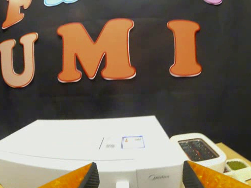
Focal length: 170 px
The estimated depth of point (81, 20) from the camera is 0.682 meters.
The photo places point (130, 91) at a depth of 0.709 meters.
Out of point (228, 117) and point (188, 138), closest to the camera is point (188, 138).
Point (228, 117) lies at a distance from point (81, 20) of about 0.882 meters.
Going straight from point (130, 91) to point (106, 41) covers 0.272 meters.
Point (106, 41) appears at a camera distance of 0.686 meters.
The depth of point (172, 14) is 0.660 meters.
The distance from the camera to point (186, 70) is 0.686 meters.
